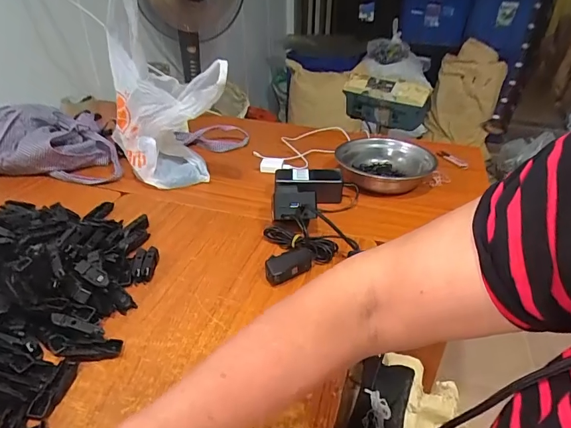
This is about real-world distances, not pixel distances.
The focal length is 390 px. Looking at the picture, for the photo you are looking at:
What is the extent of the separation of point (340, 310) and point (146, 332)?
30.5 centimetres

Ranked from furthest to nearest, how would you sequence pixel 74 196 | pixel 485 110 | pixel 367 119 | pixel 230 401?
pixel 485 110, pixel 367 119, pixel 74 196, pixel 230 401

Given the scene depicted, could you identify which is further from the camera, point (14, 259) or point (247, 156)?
point (247, 156)

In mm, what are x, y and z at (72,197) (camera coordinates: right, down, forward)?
(-429, -33, 794)

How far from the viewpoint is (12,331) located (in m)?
0.455

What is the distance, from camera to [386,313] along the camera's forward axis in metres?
0.284

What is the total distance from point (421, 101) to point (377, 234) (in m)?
0.585

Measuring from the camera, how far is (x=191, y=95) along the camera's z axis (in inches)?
27.49

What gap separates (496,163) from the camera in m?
2.164

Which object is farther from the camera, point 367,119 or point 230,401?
point 367,119

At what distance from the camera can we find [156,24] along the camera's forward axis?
1.519m

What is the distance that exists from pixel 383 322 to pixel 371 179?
0.479 m

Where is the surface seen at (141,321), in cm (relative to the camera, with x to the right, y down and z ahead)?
(-18.6, 13.9, 50.9)

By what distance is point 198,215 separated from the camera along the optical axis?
2.348 ft

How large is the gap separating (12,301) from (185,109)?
0.410 m

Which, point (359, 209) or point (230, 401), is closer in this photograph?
point (230, 401)

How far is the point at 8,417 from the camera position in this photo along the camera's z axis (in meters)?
0.387

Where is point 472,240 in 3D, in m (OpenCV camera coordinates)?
(0.112, 0.016, 0.236)

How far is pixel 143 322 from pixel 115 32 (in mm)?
525

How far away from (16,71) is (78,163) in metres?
0.520

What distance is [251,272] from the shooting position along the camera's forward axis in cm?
58.5

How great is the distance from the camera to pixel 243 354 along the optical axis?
282 mm

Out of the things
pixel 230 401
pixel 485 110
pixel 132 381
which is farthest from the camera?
pixel 485 110
